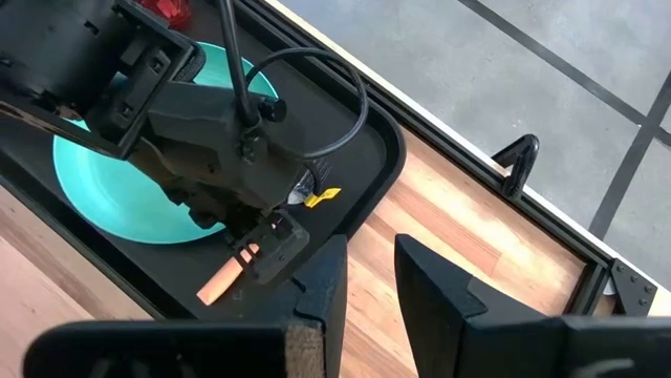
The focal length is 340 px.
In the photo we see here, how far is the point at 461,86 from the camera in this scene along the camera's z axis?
1525mm

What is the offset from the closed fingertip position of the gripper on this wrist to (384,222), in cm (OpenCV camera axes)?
(4.3, 2.3, 31.9)

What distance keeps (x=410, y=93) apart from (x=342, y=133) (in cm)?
112.4

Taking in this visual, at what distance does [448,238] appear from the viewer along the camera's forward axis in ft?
1.417

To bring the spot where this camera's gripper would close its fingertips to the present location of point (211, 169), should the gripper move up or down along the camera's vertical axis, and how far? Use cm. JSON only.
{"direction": "up", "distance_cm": 2.9}

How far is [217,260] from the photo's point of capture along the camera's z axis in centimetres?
38.8

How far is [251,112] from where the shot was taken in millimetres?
175

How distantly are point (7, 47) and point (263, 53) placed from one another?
0.351 meters

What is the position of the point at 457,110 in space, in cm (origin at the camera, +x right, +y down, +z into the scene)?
(50.6, -34.2, 148.4)

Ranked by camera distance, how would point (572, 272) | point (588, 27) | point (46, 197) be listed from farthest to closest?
point (588, 27) > point (572, 272) > point (46, 197)

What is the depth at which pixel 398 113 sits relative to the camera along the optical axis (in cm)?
45.4

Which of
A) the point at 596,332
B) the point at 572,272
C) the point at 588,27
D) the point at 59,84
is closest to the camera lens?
the point at 596,332

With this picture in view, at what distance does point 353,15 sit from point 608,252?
146.8cm

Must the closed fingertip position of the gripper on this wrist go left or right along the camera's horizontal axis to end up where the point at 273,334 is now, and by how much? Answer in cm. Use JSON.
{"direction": "left", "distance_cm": 1.7}

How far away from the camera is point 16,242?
0.370 metres

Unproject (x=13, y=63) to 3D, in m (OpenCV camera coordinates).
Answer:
(-0.144, -0.055, 0.148)

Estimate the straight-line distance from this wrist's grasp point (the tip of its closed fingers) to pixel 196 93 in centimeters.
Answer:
13.2

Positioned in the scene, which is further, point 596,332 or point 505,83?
point 505,83

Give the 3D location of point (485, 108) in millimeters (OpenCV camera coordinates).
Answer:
(639, -357, 1506)

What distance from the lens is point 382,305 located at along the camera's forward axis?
400 millimetres

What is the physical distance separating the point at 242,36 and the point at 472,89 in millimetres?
1301

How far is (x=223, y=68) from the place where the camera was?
17.24 inches

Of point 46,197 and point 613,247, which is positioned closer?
point 46,197

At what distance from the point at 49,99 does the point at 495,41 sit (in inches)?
72.15

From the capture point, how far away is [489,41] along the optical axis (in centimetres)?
162.1

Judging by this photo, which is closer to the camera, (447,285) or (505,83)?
(447,285)

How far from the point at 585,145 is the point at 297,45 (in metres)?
1.565
